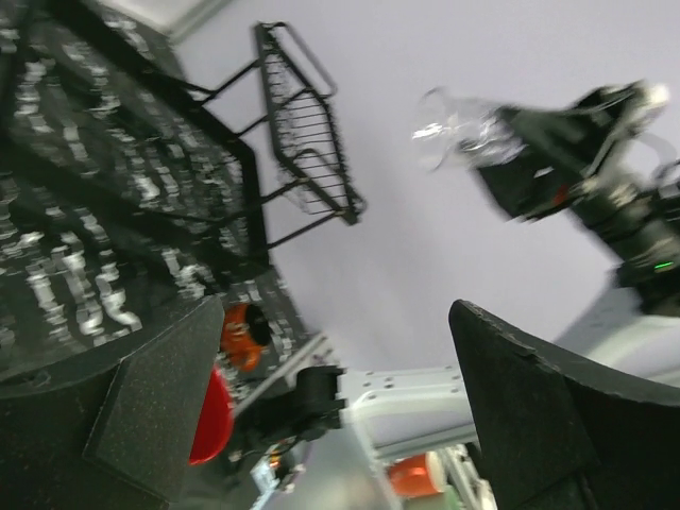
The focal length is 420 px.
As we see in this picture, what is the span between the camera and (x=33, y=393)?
2.51 inches

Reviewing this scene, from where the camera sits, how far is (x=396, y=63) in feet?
2.532

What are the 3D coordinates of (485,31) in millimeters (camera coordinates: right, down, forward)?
(250, -397, 716)

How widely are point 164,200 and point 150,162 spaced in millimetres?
67

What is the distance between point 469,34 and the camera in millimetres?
725

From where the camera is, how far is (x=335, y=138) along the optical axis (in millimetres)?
720

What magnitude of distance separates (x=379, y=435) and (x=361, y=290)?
0.327 meters

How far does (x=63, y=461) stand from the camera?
6.6cm

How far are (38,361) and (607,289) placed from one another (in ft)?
1.929

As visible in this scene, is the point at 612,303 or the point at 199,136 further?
the point at 199,136

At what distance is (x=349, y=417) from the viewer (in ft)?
1.777

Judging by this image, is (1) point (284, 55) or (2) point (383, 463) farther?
(2) point (383, 463)

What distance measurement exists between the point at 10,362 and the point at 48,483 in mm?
401

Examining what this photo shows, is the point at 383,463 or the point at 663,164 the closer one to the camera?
the point at 663,164

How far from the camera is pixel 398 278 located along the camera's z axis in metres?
0.842

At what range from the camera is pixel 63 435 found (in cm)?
6.5

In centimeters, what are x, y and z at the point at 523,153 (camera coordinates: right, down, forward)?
(14.0, -8.1, 31.8)

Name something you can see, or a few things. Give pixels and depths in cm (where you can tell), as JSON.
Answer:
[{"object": "held glass", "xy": [457, 128]}, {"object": "rack", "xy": [303, 128], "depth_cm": 83.8}]
